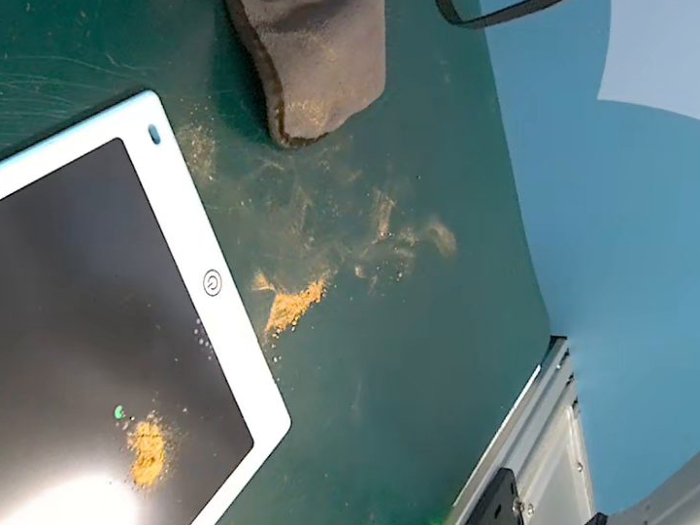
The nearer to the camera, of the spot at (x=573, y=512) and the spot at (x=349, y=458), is the spot at (x=349, y=458).
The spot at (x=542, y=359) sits seventy centimetres from the camera.
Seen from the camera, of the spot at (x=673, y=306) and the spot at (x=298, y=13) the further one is the spot at (x=673, y=306).
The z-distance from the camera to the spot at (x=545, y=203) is sixty-nine centimetres.
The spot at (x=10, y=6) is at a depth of twenty-four centimetres.
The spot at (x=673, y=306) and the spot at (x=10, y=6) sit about sixty-five centimetres from each other.
